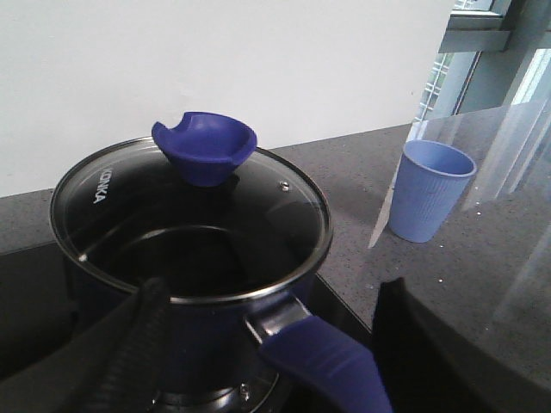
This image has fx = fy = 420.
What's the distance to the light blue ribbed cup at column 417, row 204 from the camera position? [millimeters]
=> 480
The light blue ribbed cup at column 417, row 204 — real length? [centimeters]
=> 12.1
